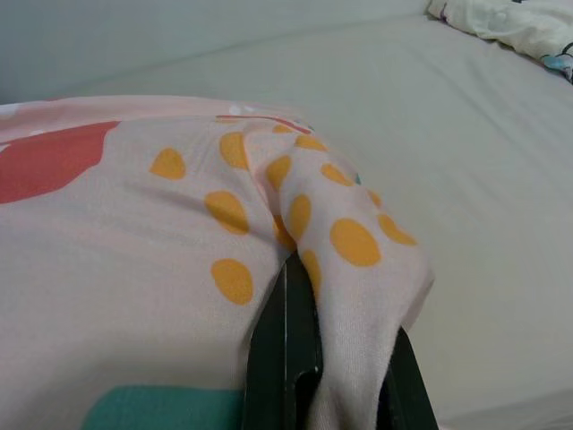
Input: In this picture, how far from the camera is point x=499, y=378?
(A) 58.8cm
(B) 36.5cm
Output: (B)
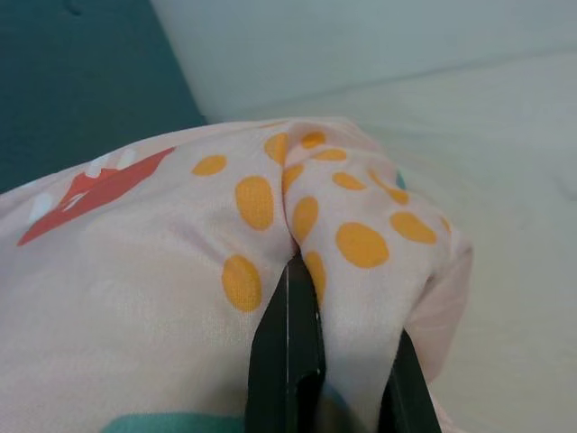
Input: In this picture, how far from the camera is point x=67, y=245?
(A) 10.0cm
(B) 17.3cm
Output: (A)
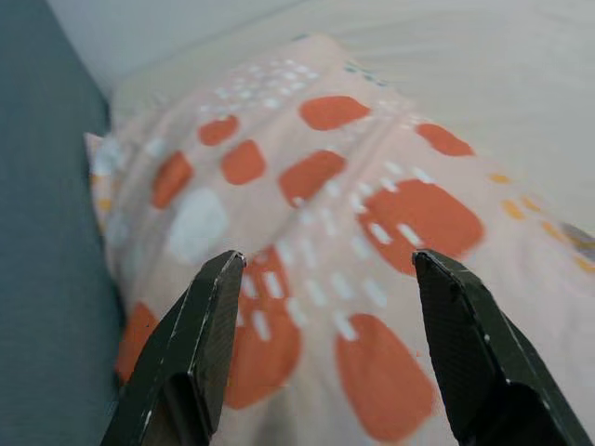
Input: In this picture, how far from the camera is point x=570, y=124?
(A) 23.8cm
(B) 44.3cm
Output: (B)
